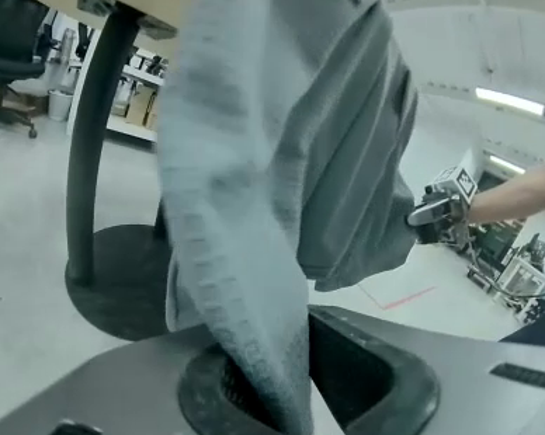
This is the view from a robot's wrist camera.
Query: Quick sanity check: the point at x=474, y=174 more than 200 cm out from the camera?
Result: Yes.
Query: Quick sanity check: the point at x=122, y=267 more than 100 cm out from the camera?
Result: No.
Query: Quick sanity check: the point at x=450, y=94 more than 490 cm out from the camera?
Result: No.
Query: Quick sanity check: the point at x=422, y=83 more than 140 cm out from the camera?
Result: Yes.
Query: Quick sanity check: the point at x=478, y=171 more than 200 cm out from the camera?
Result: Yes.
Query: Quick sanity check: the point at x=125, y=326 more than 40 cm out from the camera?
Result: Yes.
